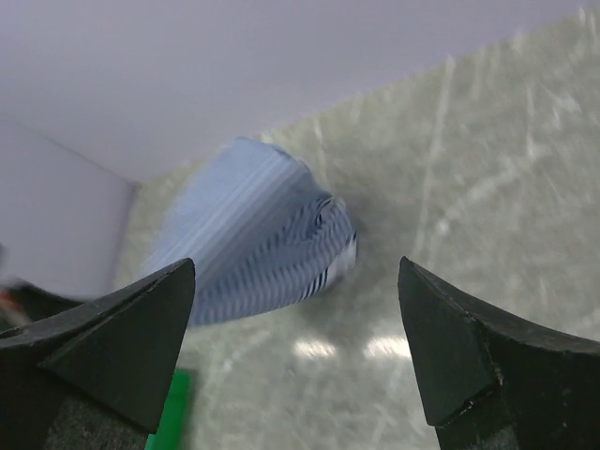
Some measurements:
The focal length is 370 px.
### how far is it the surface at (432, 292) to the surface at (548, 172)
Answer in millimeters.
Around 404 mm

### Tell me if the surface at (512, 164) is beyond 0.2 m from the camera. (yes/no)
Yes

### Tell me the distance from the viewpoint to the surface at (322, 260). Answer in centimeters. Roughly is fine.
Around 44 cm

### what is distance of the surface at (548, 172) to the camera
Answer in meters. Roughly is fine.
Around 0.42 m

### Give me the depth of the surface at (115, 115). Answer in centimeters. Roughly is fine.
Around 74 cm

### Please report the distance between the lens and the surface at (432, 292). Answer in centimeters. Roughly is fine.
Around 11 cm

